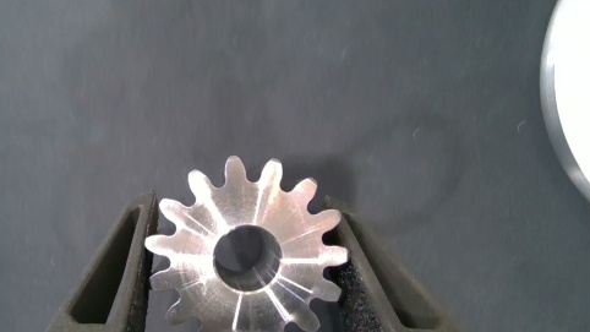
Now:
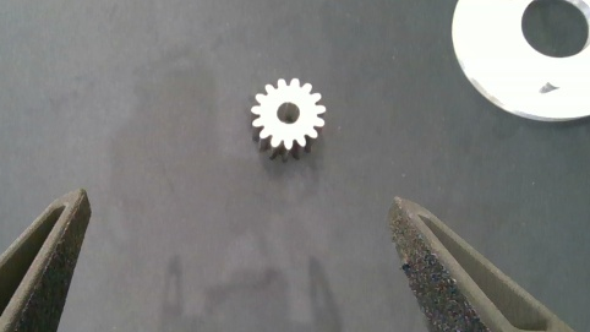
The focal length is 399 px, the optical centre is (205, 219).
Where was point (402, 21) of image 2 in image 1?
[440, 51]
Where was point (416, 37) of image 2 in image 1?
[470, 85]
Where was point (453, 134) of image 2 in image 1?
[538, 286]
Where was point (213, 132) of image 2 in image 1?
hidden
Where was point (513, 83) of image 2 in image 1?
out of view
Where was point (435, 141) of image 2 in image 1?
[500, 301]
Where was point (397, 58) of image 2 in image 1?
[428, 133]
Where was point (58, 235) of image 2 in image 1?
on the gripper
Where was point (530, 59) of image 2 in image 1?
out of view
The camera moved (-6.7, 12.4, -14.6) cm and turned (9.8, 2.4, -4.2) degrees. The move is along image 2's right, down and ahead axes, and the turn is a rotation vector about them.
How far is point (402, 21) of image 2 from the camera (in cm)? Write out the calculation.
Same point in image 1: (440, 51)
Lens distortion: small
Without the rotation = (440, 51) rotated by (-9.8, -2.4, 4.2) degrees = (415, 145)
Parallax in y = 145 - 21 = 124 px
Pixels from centre = 145 - 219 = -74 px
Depth = (focal length * move down - pixels from centre * move ahead) / parallax = (399 * 12.4 - (-74) * (-14.6)) / 124 = (4947.6 - 1080.4) / 124 = 3867.2 / 124 = 31.2 cm
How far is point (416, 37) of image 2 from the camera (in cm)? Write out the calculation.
Same point in image 1: (470, 85)
Lens distortion: small
Without the rotation = (470, 85) rotated by (-9.8, -2.4, 4.2) degrees = (444, 178)
Parallax in y = 178 - 37 = 141 px
Pixels from centre = 178 - 219 = -41 px
Depth = (focal length * move down - pixels from centre * move ahead) / parallax = (399 * 12.4 - (-41) * (-14.6)) / 141 = (4947.6 - 598.6) / 141 = 4349 / 141 = 30.8 cm
